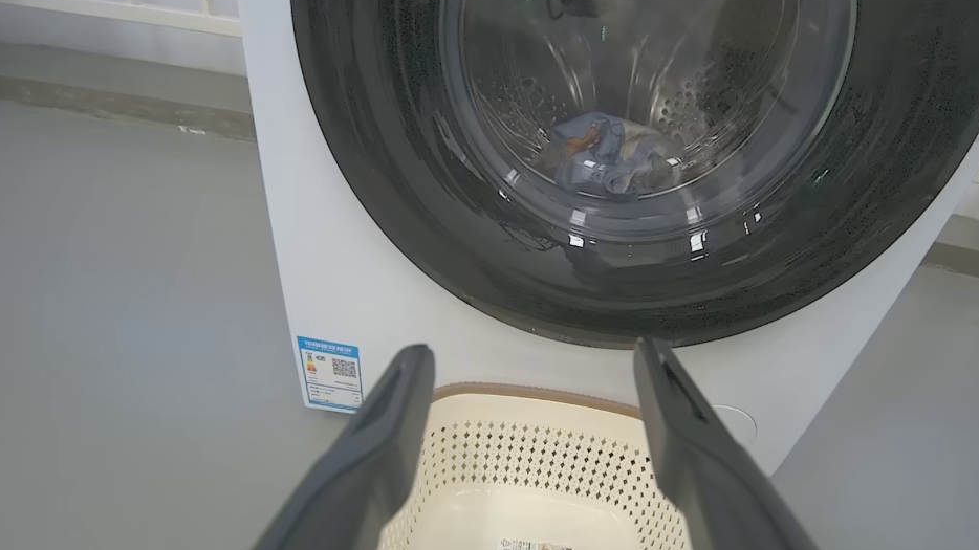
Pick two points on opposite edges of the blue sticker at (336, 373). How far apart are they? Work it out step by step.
Physical span ≈ 6.4 cm
Edge pixels: (304, 376), (360, 371)
Apparent span = √((360 - 304)² + (376 - 371)²) = 56 px
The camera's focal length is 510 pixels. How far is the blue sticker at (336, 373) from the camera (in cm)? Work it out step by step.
Distance = focal length · physical span / apparent span = 510 · 6.4 / 56 = 58.3 cm
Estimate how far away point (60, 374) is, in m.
0.572
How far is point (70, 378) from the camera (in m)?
0.570
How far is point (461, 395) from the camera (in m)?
0.507
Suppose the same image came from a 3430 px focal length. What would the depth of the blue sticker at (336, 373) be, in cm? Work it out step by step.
Distance = focal length · physical span / apparent span = 3430 · 6.4 / 56 = 392.0 cm
